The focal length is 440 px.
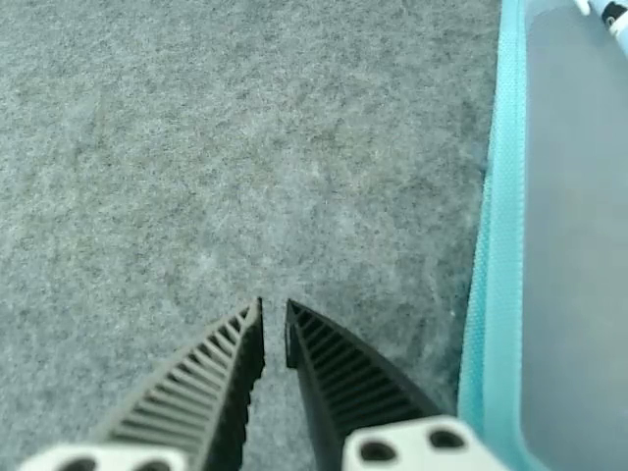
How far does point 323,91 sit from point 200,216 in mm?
81

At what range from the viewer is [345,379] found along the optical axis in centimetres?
9.7

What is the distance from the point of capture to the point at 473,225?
168 mm

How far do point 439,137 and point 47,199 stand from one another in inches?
7.09

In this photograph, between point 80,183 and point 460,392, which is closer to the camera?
point 460,392

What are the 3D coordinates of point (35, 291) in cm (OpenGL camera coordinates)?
(-11.7, -2.4, -18.8)

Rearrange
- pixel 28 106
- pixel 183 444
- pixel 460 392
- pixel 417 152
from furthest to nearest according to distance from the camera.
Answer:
pixel 28 106 > pixel 417 152 > pixel 460 392 > pixel 183 444

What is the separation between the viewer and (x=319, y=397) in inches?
3.61

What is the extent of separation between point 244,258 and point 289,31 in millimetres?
125

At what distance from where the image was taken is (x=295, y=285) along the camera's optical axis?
0.169m

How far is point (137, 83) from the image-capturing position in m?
0.230

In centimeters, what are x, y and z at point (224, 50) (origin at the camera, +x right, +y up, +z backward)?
(-4.5, 9.6, -23.0)

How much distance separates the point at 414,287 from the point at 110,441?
112 millimetres

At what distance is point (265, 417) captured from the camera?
0.151 meters

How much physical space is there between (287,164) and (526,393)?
12.5cm

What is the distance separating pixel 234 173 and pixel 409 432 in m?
0.145

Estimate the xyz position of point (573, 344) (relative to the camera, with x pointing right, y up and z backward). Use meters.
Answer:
(0.085, -0.036, -0.145)

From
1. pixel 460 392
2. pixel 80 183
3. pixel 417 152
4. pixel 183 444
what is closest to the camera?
pixel 183 444

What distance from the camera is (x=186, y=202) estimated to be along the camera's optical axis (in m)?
0.194

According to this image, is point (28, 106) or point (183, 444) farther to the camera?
point (28, 106)

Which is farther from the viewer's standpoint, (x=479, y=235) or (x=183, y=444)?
(x=479, y=235)

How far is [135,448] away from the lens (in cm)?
7.4

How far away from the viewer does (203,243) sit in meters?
0.184
